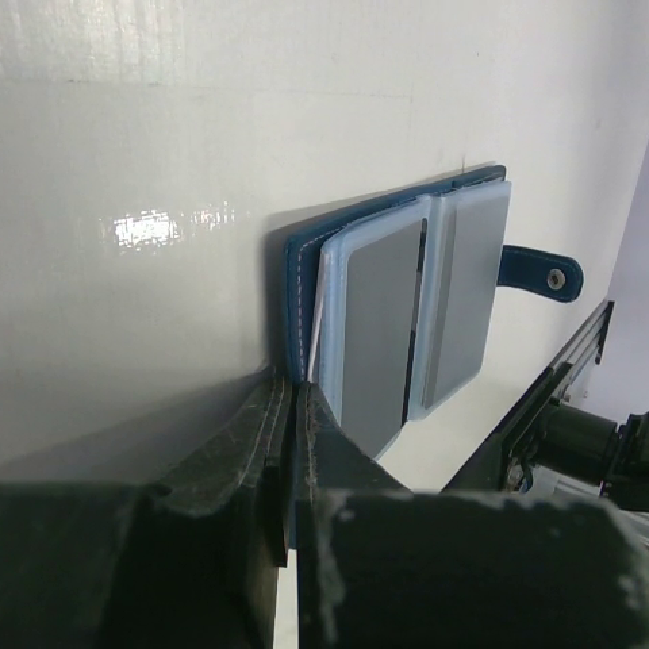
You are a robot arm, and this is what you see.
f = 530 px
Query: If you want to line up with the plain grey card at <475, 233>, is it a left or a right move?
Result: right
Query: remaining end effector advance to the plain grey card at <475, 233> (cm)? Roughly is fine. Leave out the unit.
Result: 8
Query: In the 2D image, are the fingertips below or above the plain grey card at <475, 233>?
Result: below
